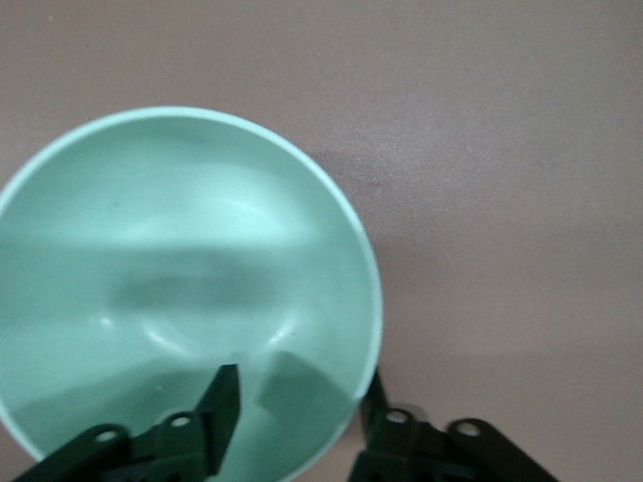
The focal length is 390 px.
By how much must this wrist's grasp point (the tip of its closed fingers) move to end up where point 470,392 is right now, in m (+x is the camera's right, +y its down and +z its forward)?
(0.079, 0.010, 0.015)

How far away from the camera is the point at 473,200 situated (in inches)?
6.80

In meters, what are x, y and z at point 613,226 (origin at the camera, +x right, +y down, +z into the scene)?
(0.131, -0.007, 0.174)

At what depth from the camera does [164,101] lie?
16.7 cm

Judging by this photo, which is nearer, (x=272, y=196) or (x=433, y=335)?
(x=272, y=196)

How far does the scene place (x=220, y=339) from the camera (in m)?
0.165

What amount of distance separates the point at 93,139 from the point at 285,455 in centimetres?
11.8

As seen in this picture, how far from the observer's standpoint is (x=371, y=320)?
0.433 feet

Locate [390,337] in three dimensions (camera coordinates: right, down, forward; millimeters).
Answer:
(30, 44, 177)

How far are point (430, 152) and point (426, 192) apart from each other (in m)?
0.018

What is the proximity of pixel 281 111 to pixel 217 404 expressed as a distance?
0.389 ft

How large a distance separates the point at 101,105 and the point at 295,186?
3.90 inches

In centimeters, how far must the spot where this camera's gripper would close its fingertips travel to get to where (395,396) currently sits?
4.8

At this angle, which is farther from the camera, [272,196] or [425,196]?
[425,196]

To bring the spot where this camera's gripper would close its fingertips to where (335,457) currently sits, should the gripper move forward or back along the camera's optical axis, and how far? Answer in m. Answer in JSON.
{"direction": "forward", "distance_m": 0.020}

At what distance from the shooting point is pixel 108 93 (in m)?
0.166

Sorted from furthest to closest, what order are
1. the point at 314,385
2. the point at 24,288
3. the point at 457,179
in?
the point at 457,179 > the point at 314,385 > the point at 24,288

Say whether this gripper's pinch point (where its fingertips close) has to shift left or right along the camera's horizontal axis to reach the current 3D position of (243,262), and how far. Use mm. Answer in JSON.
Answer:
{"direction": "left", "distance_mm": 23}

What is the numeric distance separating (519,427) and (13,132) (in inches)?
10.37

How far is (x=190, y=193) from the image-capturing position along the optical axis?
0.483ft

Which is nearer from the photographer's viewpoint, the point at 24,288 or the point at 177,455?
the point at 177,455

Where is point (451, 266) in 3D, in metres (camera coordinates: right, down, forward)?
(0.057, 0.011, 0.175)

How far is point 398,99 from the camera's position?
0.555 feet

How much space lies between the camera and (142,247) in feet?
0.503

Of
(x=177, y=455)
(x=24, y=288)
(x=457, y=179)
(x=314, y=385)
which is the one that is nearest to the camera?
(x=177, y=455)

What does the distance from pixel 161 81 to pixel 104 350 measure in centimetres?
11.3

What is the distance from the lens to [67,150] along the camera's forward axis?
0.108 meters
